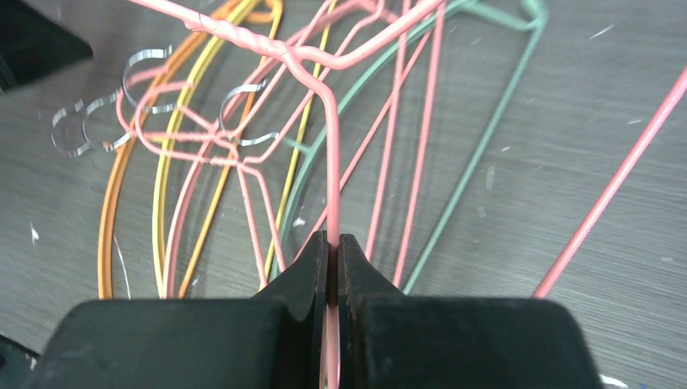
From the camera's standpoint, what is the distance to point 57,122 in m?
0.363

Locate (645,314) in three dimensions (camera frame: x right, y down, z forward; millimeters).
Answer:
(202, 76, 229)

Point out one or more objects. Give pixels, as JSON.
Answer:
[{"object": "green hanger", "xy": [479, 155]}]

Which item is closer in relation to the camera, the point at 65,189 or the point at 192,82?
the point at 192,82

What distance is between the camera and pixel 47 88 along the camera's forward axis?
1.222ft

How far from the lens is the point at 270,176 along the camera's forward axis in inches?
11.87

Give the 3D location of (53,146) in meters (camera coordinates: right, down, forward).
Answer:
(-0.297, -0.055, 0.360)

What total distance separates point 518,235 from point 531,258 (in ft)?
0.059

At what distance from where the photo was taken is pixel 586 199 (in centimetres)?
24.5

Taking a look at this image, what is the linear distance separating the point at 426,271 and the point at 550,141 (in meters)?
0.132

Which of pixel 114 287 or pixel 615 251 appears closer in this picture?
pixel 615 251

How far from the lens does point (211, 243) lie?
12.00 inches

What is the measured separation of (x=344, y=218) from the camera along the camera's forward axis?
28.2 centimetres

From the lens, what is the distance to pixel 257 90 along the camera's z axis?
0.314 metres

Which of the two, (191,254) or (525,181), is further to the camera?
(191,254)

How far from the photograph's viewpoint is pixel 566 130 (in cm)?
25.4

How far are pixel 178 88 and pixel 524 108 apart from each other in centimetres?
30.5

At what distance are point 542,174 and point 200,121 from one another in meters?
0.289
